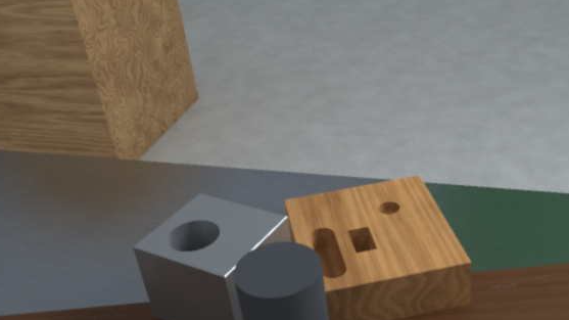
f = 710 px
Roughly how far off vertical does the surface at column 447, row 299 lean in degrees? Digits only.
0
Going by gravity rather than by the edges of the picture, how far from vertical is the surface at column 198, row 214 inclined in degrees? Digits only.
90
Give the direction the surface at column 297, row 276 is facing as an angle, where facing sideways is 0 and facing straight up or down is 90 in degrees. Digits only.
90
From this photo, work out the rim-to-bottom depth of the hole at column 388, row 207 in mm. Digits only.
7
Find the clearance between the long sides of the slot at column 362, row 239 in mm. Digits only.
13
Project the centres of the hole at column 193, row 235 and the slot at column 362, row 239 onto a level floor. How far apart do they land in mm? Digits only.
97
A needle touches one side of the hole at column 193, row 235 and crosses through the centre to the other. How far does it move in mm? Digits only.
30
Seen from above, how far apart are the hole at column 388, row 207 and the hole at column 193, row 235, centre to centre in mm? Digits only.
123
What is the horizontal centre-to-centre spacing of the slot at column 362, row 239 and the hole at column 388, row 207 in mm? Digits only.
36
